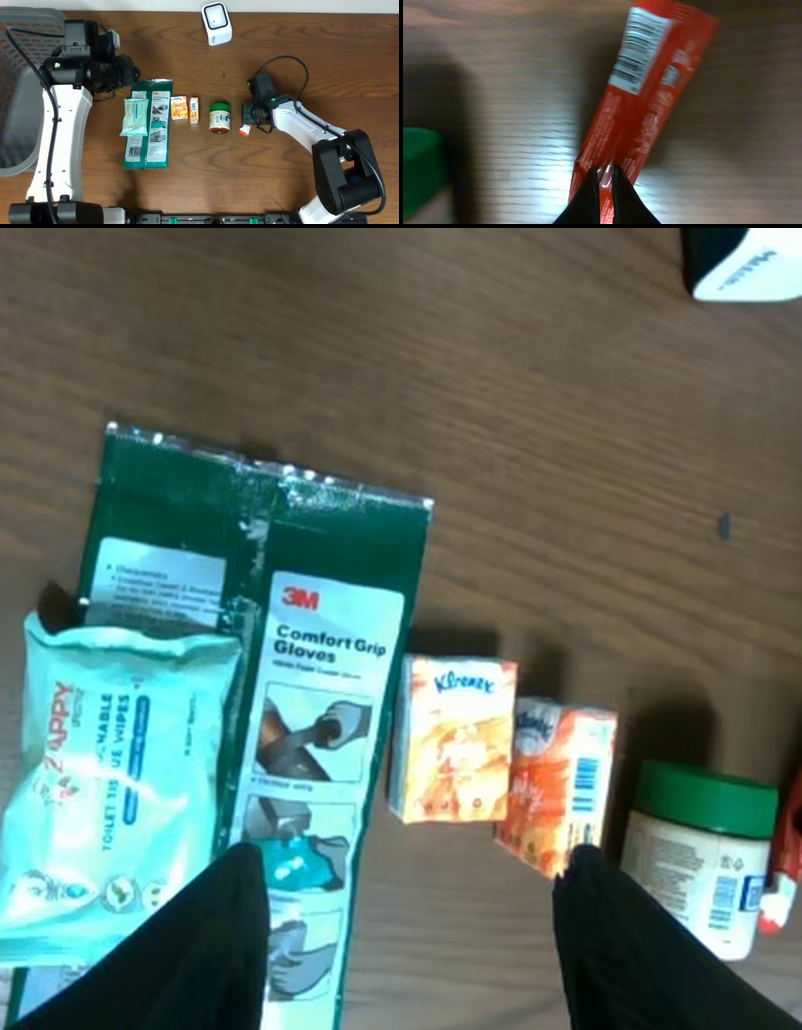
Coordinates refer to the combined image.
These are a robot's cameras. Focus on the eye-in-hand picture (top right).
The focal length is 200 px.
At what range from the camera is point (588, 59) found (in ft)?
0.309

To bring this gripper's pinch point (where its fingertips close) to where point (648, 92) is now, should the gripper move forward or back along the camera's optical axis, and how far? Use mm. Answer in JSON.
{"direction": "back", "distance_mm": 18}

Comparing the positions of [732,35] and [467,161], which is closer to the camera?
[732,35]

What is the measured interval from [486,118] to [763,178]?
0.140m

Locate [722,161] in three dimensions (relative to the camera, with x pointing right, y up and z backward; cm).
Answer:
(5.8, -2.4, -9.6)

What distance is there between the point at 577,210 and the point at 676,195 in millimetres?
63

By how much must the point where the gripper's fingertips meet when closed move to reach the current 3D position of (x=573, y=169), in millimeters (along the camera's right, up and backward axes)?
(-13, 6, -5)

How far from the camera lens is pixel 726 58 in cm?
8.7

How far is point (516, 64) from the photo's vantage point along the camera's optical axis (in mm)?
99

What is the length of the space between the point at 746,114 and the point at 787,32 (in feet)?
0.119

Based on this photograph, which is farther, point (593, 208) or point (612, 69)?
point (612, 69)

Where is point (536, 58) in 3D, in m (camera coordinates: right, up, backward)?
(-0.031, 0.025, -0.097)

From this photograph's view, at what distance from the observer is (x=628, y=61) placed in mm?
77

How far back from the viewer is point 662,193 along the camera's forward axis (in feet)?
0.336

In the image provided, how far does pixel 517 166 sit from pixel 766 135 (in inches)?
4.85

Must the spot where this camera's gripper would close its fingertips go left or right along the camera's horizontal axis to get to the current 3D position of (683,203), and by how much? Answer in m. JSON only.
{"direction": "right", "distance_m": 0.042}

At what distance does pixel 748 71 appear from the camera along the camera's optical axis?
0.087 m

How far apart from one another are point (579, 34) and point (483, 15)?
48 millimetres

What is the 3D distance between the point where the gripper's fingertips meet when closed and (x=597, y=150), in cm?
2.1

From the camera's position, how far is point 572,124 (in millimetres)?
101

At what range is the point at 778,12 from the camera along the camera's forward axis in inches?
3.22

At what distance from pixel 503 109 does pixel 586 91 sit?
0.045 metres

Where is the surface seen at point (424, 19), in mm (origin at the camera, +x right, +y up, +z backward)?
(-88, 46, -100)

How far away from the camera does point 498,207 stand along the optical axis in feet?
0.380
